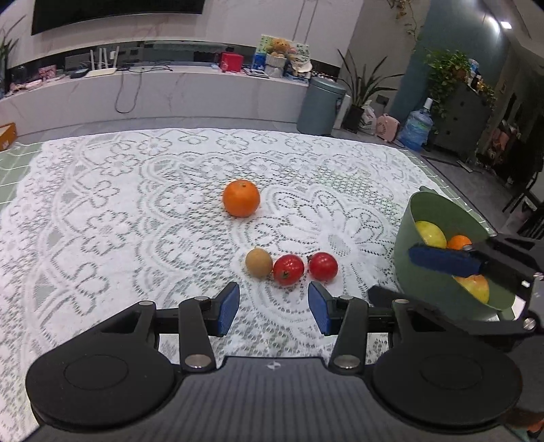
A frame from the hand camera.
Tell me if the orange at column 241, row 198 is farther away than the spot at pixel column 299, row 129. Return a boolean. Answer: false
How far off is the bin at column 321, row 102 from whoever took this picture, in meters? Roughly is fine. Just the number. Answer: 1.48
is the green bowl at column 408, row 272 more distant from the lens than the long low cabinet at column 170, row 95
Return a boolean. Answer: false
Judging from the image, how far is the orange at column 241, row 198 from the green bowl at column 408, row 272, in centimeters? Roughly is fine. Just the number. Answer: 20
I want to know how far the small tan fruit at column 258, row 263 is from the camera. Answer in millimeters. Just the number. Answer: 235
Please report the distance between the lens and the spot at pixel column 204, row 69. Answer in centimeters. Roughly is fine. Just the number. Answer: 136
